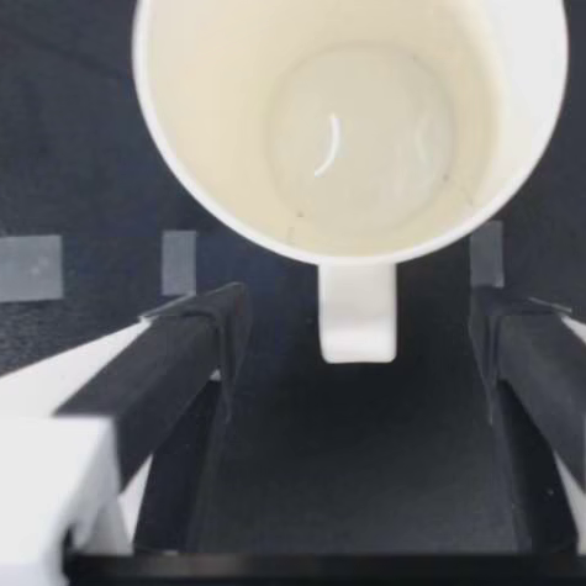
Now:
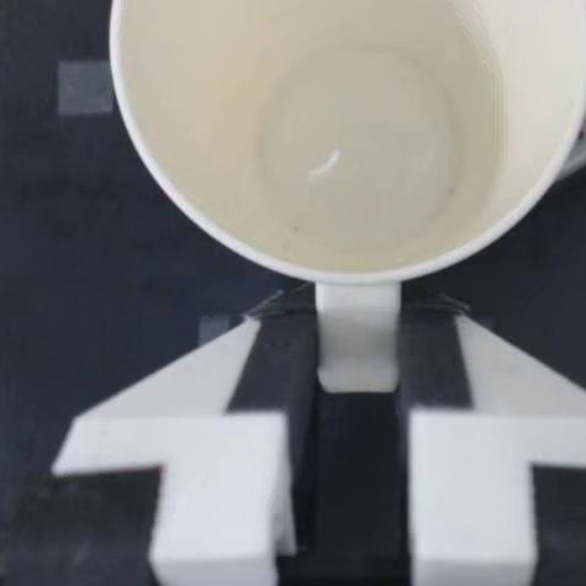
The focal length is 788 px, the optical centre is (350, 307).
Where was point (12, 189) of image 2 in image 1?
out of view
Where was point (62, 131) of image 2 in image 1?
out of view
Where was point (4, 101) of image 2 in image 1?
out of view
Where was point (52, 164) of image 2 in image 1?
out of view
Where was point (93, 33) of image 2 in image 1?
out of view
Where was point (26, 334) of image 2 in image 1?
out of view
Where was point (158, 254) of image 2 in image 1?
out of view
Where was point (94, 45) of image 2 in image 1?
out of view
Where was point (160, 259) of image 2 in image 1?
out of view
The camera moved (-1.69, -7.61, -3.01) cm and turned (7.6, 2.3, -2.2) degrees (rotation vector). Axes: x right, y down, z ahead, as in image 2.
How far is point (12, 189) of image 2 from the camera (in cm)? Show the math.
Same point in image 1: out of view, so can't triangulate
Estimated depth ≈ 26.7 cm
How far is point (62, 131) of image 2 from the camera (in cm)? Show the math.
Same point in image 1: out of view, so can't triangulate
Estimated depth ≈ 27.0 cm
